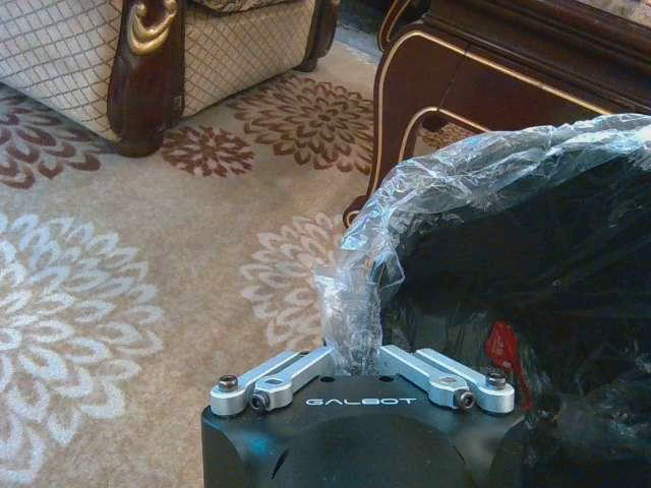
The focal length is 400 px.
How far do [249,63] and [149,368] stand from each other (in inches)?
33.37

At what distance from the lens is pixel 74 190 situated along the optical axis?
75.6cm

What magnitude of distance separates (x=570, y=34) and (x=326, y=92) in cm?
96.2

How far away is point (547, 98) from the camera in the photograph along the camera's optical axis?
0.59 meters

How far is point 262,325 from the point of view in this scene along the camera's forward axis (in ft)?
2.15

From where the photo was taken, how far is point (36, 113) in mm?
885

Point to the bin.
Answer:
(530, 295)

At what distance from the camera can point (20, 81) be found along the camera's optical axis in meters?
0.77

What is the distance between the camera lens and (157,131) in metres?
0.86

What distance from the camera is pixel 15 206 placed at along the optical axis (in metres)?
0.69

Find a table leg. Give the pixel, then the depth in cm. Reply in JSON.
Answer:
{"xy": [407, 122], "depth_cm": 70.2}

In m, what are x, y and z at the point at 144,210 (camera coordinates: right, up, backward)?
(-0.357, 0.077, -0.769)

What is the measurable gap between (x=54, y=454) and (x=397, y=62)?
0.72m

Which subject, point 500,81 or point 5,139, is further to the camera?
point 5,139

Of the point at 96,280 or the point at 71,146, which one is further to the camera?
the point at 71,146

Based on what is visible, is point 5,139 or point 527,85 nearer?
point 527,85

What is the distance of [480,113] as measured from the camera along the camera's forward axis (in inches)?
25.21

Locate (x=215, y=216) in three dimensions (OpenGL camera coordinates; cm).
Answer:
(-23.2, 7.0, -80.9)

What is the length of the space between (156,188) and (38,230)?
0.22m
